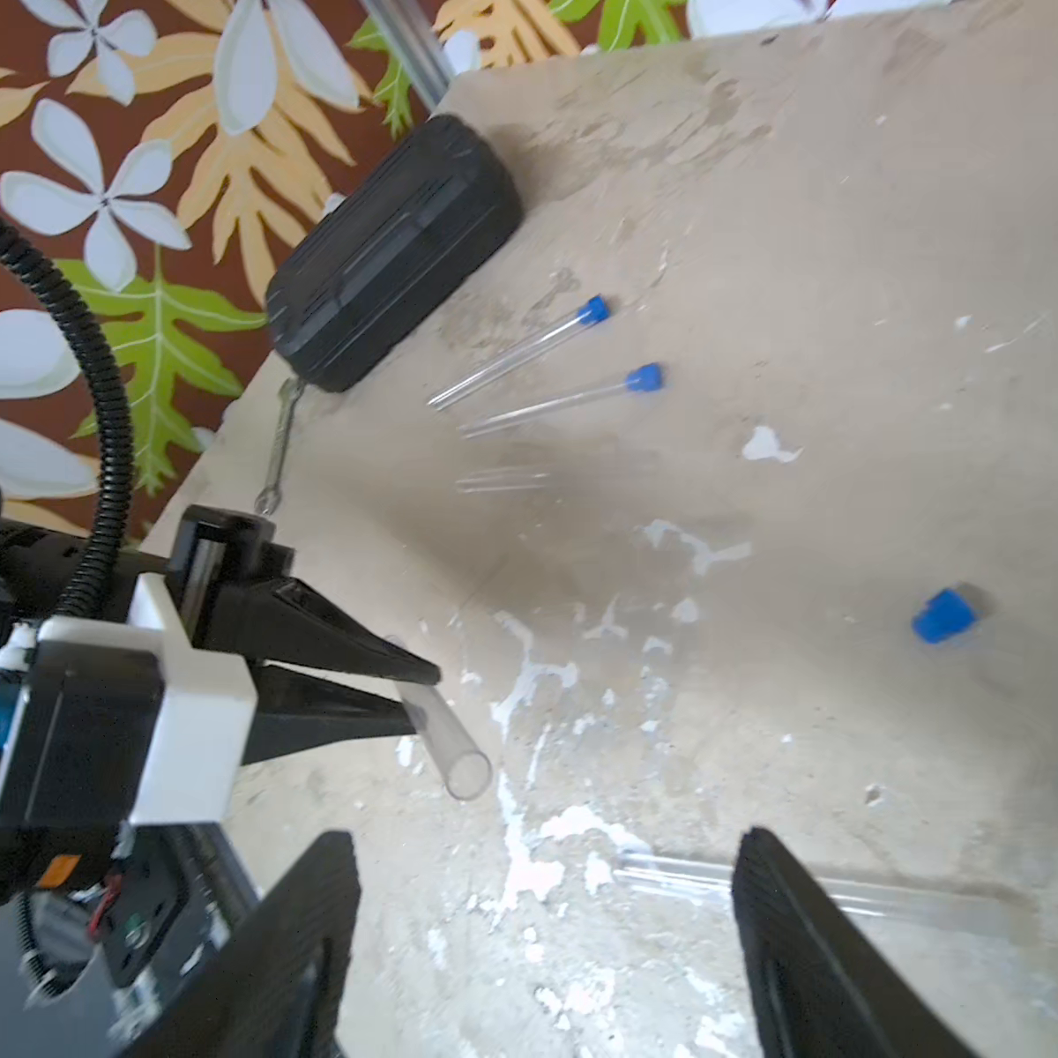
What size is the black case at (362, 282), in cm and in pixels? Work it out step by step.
True span ≈ 24.0 cm
Endpoints: (284, 360), (494, 151)
Apparent span = √((494 − 284)² + (360 − 151)²) = 296 px
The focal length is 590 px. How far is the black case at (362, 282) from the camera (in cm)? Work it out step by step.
Distance from the camera = focal length × true span ÷ apparent span = 590 × 24.0 ÷ 296 = 47.8 cm
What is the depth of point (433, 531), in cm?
43.2
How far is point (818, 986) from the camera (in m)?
0.068
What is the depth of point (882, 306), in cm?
33.0
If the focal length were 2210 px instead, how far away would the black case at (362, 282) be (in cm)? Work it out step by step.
Distance from the camera = focal length × true span ÷ apparent span = 2210 × 24.0 ÷ 296 = 179.2 cm
